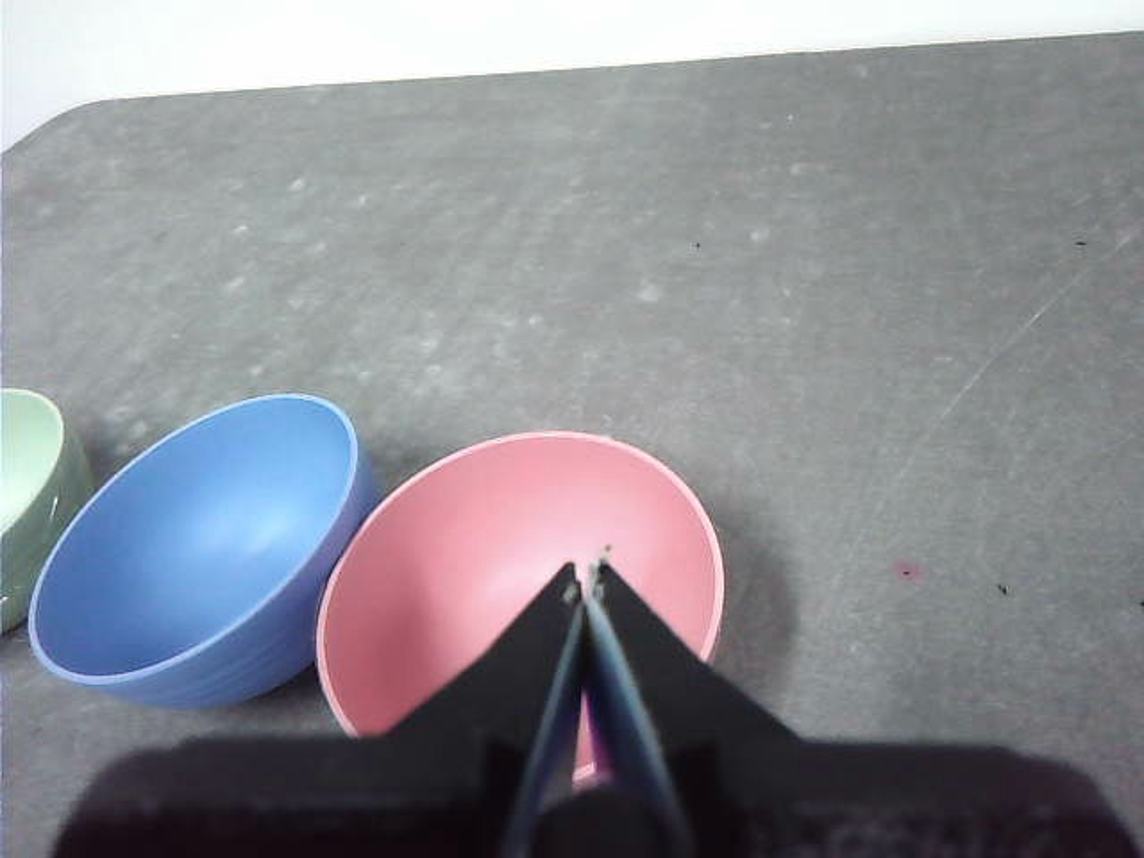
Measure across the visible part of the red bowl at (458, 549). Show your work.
Actual size ≈ 14.7 cm
Edge pixels: (320, 612), (710, 523)
Size in pixels = √((710 − 320)² + (612 − 523)²) = 400 px
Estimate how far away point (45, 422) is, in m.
0.424
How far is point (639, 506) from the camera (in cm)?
33.6
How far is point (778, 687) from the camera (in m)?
0.327
